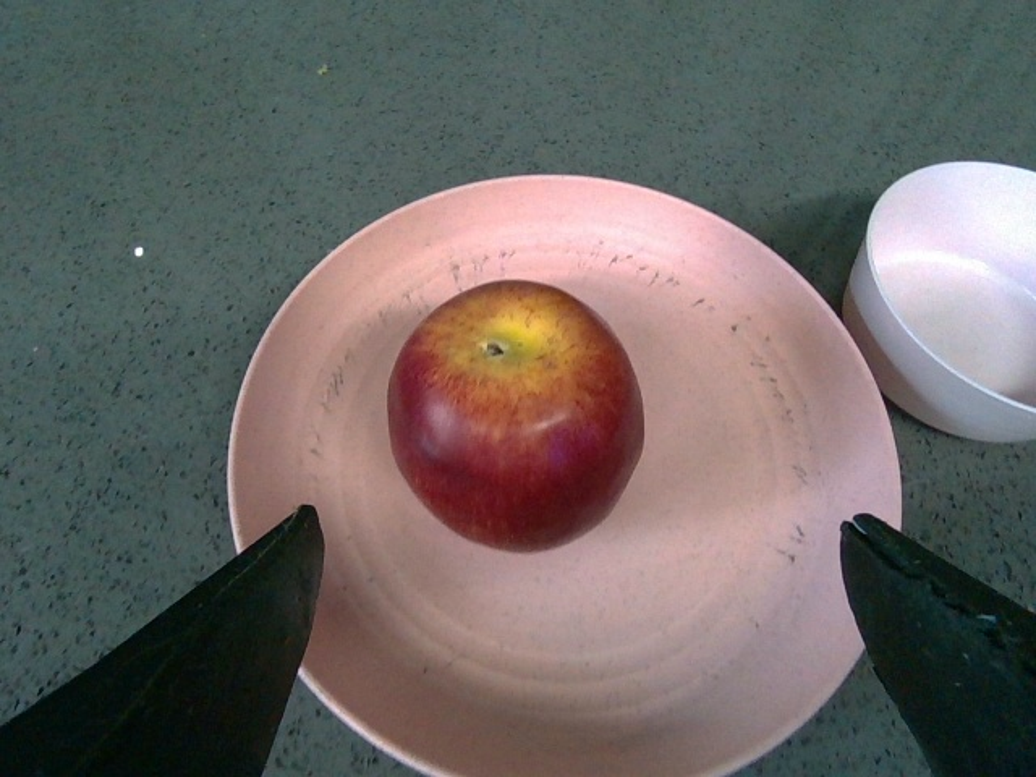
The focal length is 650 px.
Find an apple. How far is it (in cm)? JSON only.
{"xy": [513, 411], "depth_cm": 16.6}
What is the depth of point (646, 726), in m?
0.191
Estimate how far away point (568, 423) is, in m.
0.167
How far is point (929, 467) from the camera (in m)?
0.244
